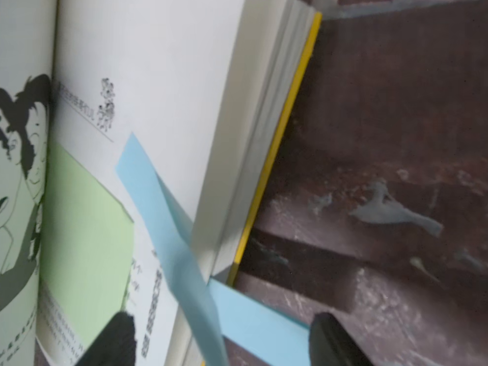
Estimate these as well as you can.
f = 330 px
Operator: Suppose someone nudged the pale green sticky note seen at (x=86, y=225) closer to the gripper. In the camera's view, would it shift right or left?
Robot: right
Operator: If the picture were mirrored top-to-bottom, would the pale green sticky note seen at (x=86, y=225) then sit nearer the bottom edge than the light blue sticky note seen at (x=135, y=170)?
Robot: no
